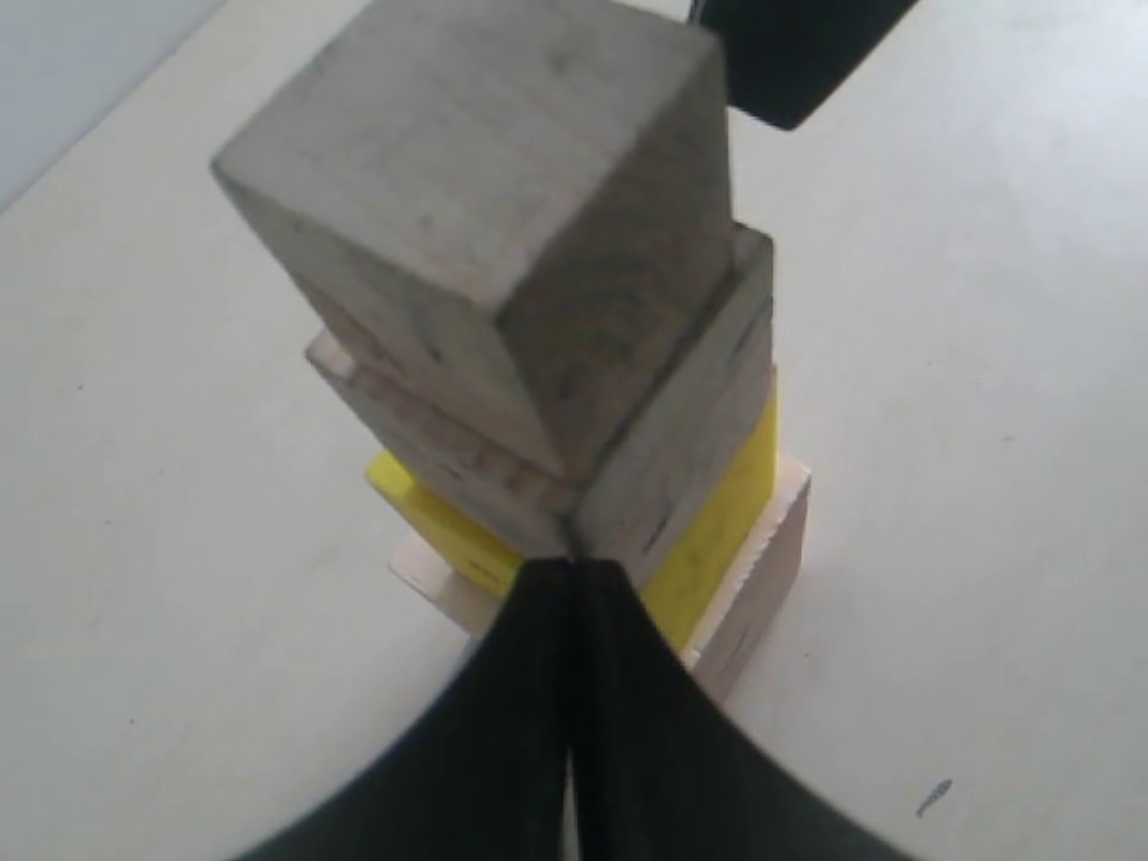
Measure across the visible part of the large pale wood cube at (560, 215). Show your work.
Actual size ~ 5.3 cm
Edges: (324, 50), (696, 311)
Size in the image = sqrt((696 - 324)**2 + (311 - 50)**2) = 454 px
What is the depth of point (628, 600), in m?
0.103
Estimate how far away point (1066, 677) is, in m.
0.259
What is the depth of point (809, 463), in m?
0.305
